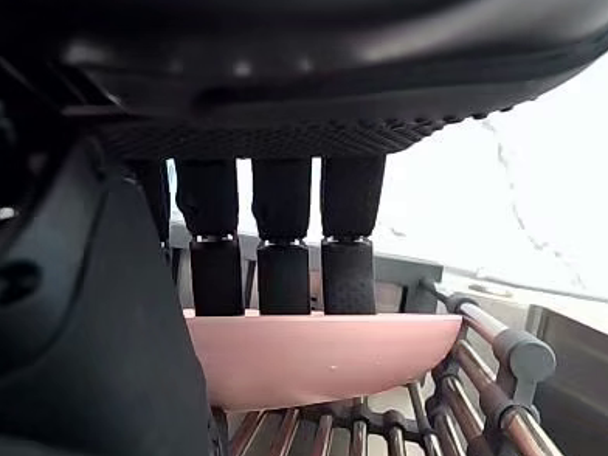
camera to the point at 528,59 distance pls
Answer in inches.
I'd say 2.4 in.

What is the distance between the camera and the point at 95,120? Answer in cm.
Somewhere near 6.1 cm.

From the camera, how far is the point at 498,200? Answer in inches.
About 19.5 in from the camera.

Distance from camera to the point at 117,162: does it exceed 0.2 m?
No.

